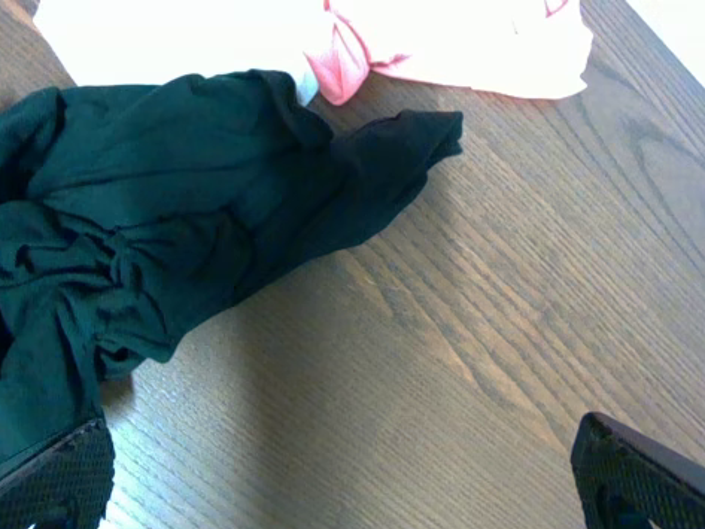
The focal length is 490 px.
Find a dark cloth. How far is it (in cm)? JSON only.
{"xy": [102, 209], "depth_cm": 19.7}
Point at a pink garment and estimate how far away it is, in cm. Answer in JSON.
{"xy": [506, 46], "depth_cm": 33.3}
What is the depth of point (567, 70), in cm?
34.5
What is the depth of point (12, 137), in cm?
18.6
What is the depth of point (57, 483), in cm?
7.7
